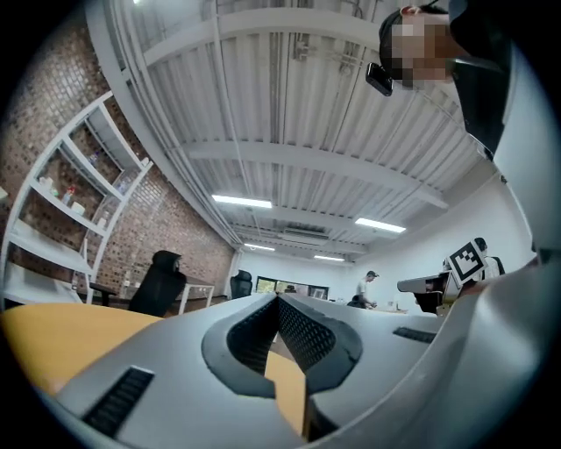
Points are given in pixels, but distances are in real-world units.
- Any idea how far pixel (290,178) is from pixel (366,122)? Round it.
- 5 ft
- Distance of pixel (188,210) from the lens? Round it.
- 9 ft
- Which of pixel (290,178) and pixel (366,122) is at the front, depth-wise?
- Pixel (366,122)
